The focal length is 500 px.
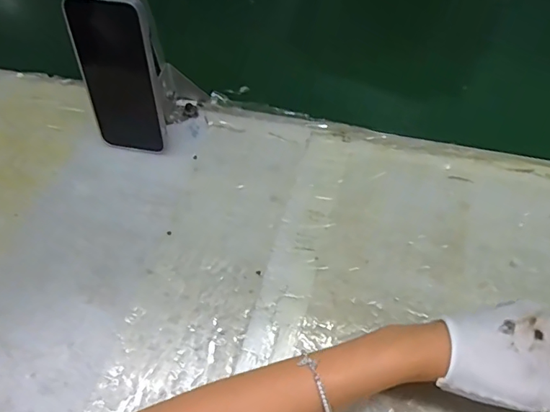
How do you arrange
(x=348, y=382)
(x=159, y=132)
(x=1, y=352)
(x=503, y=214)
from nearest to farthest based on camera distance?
(x=348, y=382)
(x=1, y=352)
(x=503, y=214)
(x=159, y=132)

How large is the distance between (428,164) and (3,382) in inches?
16.79

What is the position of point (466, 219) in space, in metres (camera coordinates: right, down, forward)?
(0.176, 0.013, 0.462)

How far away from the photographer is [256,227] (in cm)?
47.1

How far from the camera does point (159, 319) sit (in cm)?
42.1

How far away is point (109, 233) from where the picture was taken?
49.0cm

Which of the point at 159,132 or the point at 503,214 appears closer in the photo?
the point at 503,214

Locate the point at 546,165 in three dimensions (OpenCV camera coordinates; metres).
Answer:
(0.263, -0.038, 0.494)

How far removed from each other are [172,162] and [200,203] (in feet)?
0.203

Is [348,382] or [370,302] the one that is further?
[370,302]

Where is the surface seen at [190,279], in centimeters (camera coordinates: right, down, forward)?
(-7.5, 6.6, 44.0)

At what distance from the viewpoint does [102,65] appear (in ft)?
1.619

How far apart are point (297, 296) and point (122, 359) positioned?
15.6 cm

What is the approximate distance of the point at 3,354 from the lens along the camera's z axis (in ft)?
1.354

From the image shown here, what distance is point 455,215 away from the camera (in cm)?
46.5

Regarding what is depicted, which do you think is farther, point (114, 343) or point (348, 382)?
point (114, 343)

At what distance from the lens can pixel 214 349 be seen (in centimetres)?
40.5

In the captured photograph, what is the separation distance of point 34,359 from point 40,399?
3.7 centimetres

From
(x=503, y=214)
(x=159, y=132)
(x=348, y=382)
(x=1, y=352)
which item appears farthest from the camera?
(x=159, y=132)

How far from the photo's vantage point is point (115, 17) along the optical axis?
45.5 centimetres

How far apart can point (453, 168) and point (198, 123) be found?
26.3 centimetres

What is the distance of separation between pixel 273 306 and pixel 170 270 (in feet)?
0.331

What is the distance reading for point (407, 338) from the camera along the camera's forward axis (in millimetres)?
349
